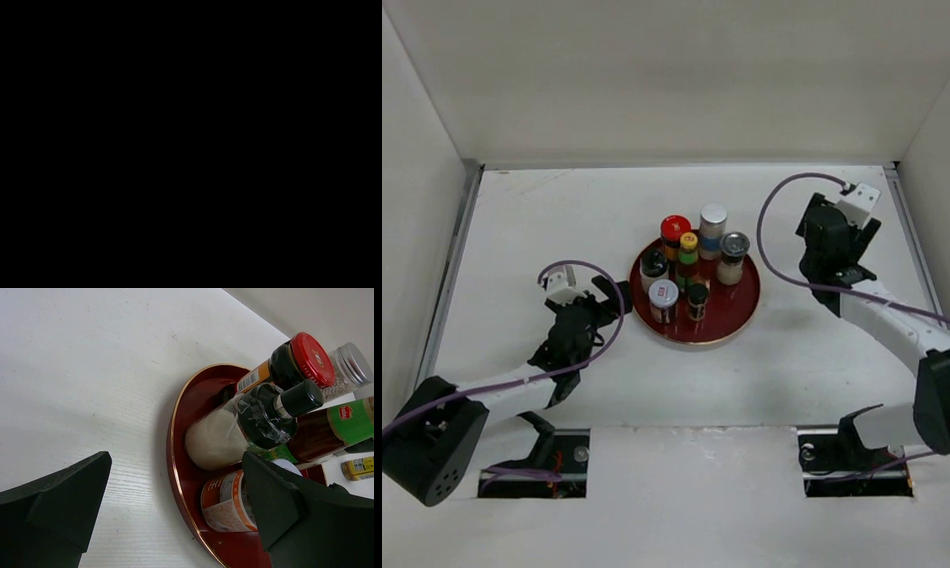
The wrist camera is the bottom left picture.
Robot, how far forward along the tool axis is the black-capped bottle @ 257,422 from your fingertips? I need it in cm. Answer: 4 cm.
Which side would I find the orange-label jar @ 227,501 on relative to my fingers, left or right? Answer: Right.
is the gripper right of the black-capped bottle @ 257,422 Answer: No.
